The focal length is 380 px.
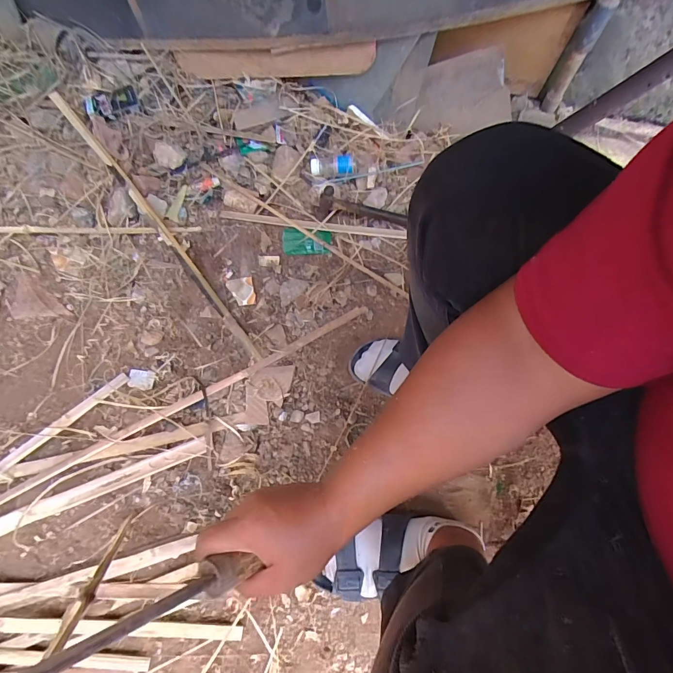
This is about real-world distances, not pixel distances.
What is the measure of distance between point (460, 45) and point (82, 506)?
3.488 feet

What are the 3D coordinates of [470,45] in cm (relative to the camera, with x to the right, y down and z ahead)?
(25.8, -56.2, 73.7)

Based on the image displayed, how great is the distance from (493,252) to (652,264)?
0.13 meters

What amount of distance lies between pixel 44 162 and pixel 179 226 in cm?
32.7

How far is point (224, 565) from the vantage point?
0.30 m

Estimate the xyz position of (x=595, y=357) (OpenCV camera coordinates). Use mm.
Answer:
(164, 13, 241)

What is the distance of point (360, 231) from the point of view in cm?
78.1

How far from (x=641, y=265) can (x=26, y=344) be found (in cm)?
91.3

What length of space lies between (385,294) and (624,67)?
2.421 ft

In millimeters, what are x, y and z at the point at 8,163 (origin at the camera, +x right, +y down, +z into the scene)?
(-705, -371, 817)

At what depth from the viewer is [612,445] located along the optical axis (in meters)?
0.31

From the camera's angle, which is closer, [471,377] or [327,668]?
[471,377]

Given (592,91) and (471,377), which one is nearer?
(471,377)

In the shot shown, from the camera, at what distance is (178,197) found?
31.46 inches

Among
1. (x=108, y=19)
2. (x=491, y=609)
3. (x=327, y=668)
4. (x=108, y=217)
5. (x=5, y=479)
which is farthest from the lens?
(x=108, y=19)

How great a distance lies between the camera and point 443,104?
2.659 ft

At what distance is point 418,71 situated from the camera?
78.9 centimetres

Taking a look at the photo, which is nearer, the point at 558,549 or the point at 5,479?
the point at 558,549

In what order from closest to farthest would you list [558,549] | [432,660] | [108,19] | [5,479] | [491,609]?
[432,660]
[491,609]
[558,549]
[5,479]
[108,19]

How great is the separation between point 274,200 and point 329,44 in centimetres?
30.6

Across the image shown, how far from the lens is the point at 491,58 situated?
2.511 feet

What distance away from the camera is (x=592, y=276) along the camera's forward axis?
0.23 m

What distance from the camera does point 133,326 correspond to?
2.375ft
